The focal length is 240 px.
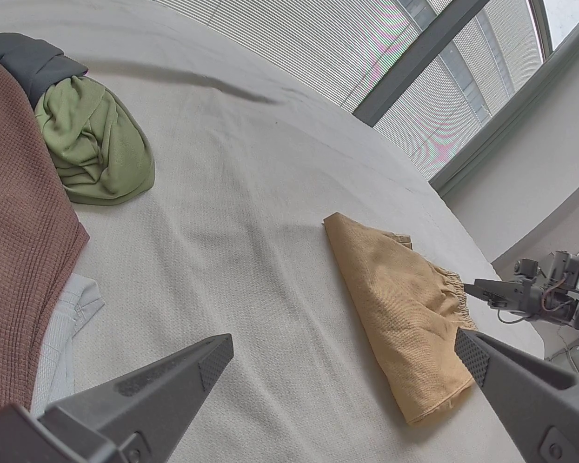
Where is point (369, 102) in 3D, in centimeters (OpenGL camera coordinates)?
(45.4, 77.8, -127.3)

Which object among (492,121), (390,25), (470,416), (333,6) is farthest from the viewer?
(492,121)

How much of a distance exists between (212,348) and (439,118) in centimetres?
187.3

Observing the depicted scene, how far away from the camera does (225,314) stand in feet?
0.588

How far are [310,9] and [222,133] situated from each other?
0.999 m

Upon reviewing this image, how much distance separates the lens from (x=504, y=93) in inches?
47.99

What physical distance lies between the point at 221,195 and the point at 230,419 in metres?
0.198

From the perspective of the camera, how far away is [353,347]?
8.51 inches

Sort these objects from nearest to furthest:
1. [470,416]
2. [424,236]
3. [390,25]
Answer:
[470,416] < [424,236] < [390,25]

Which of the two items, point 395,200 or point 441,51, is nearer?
point 395,200

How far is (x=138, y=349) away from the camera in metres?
0.132

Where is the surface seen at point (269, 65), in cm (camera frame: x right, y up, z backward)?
(-9.9, 60.9, -79.0)

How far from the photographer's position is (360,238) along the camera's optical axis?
28.5 cm

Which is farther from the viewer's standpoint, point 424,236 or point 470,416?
point 424,236

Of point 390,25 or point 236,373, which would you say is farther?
point 390,25

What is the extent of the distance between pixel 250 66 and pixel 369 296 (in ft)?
2.337

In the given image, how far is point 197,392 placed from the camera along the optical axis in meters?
0.073

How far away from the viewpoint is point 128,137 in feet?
0.610

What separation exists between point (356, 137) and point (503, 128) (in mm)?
1601

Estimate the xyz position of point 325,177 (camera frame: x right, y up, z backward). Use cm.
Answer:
(6.2, 9.7, -42.1)

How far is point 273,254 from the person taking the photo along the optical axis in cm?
24.0

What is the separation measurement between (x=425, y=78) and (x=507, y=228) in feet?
4.332

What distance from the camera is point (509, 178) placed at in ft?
4.537
